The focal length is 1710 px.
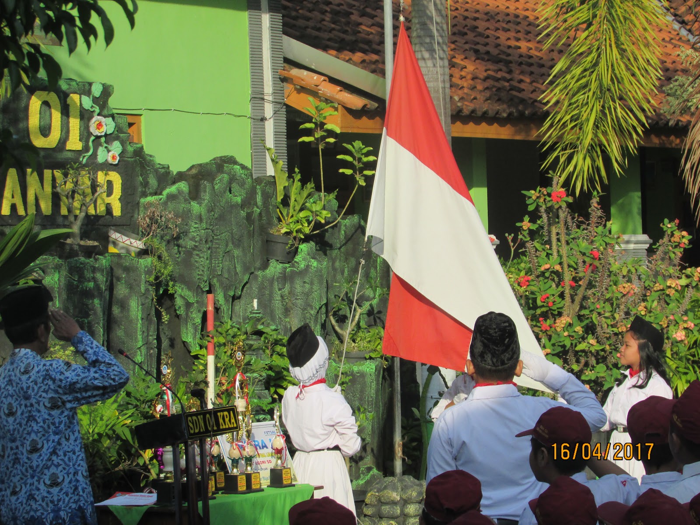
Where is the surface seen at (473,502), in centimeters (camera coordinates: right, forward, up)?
(41, 572, -81)

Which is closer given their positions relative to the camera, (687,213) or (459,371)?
(459,371)

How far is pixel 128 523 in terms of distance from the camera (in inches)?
352

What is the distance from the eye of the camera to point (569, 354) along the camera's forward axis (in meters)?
15.9

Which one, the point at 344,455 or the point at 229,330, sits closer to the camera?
the point at 344,455

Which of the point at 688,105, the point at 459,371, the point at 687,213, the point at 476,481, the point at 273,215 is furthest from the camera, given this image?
the point at 687,213

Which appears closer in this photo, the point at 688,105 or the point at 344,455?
the point at 344,455

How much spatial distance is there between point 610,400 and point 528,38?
1286 centimetres

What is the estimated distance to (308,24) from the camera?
2142 centimetres

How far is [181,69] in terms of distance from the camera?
18562 mm

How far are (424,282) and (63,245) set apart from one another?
391 centimetres

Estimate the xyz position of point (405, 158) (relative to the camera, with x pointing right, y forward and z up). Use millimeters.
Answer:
(382, 11687, 714)

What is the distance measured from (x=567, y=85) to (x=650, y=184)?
396 inches

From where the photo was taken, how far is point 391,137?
11.9 metres

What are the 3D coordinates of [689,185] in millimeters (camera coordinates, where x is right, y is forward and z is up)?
(3476, 17484, 790)

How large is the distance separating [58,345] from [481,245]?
3751 mm

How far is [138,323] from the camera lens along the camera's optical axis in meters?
14.1

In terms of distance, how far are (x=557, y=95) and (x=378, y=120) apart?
2906mm

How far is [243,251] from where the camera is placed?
51.6ft

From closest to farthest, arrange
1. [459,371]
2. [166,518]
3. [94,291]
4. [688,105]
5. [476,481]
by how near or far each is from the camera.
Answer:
[476,481] → [166,518] → [459,371] → [94,291] → [688,105]

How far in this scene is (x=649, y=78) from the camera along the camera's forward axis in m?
16.5

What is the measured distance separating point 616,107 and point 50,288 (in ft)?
19.0

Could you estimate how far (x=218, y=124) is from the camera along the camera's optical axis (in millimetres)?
18922
